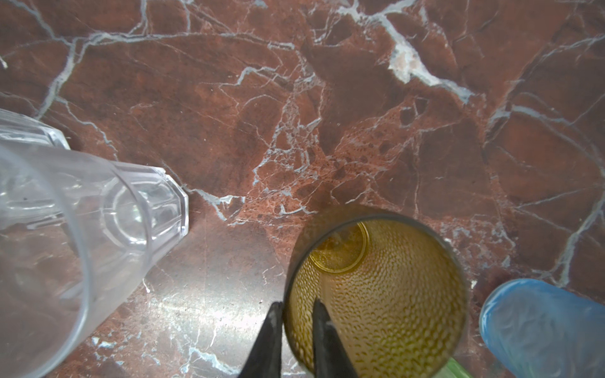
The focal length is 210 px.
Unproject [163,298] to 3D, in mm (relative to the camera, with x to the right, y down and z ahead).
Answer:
(-102, 79, 166)

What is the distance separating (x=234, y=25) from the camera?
147 millimetres

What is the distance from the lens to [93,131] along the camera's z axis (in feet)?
0.50

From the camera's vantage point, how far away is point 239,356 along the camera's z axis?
17.2 cm

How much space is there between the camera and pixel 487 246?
6.49 inches

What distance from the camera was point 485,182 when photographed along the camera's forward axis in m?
0.16

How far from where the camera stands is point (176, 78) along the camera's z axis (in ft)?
0.49

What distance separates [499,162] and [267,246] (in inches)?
7.20

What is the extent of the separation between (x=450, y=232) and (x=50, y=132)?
0.30m

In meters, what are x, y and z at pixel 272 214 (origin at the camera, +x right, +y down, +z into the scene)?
(-0.016, 0.017, 0.160)

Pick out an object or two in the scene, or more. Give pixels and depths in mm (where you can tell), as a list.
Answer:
- blue tumbler (539,329): 134 mm
- short amber dimpled tumbler (377,287)

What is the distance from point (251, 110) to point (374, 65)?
9.1 centimetres

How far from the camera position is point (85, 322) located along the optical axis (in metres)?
0.08

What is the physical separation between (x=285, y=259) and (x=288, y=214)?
0.109 ft

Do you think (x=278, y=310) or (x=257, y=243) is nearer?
(x=278, y=310)

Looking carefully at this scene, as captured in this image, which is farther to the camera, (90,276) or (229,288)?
(229,288)

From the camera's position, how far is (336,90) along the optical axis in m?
0.15
